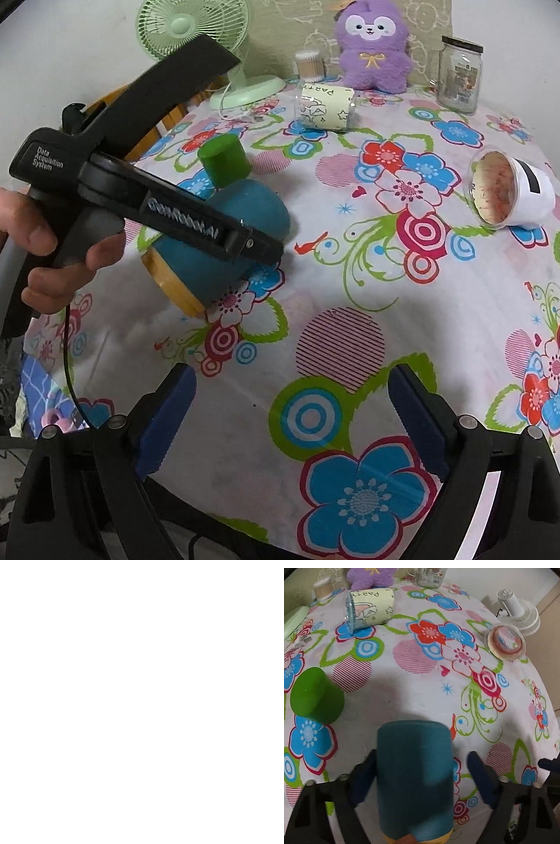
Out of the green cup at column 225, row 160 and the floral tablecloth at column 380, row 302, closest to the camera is the floral tablecloth.
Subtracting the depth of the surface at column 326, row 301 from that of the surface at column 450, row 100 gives twelve centimetres.
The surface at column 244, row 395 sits sixteen centimetres from the camera.
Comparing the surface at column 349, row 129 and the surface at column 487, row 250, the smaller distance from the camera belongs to the surface at column 487, row 250.
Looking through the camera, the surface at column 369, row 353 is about sixteen centimetres away.
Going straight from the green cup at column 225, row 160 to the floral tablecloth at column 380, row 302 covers twenty-one centimetres.
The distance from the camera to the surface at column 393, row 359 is fifteen centimetres.
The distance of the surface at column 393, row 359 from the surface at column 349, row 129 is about thirty centimetres.
